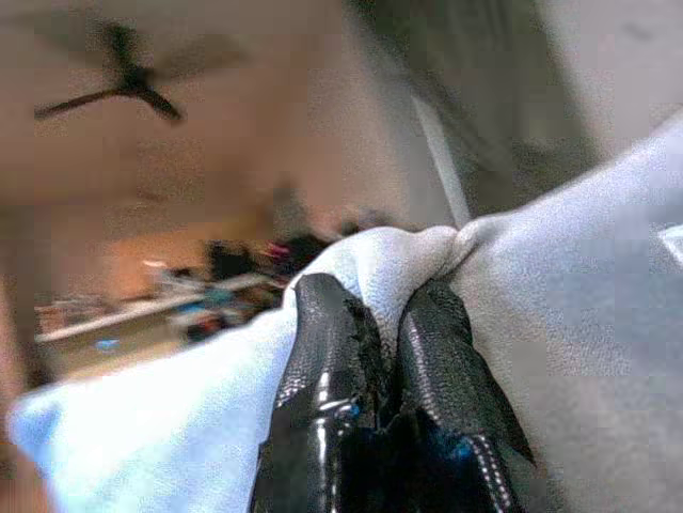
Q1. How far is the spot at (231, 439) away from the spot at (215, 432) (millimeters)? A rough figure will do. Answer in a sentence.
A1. Taking depth into account, the spot at (231, 439) and the spot at (215, 432) are 4 millimetres apart.

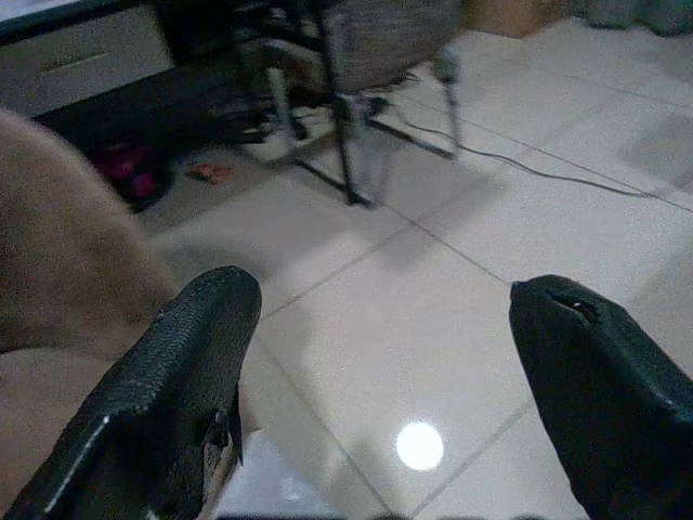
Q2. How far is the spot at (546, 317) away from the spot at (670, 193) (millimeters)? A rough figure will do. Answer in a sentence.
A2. Taking depth into account, the spot at (546, 317) and the spot at (670, 193) are 1407 millimetres apart.

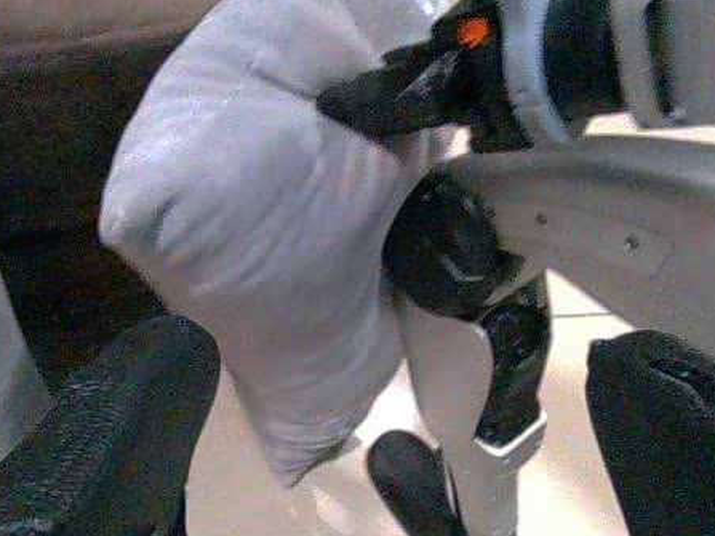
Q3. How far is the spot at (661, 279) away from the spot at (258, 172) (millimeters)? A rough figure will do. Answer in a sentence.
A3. Taking depth into account, the spot at (661, 279) and the spot at (258, 172) are 181 millimetres apart.

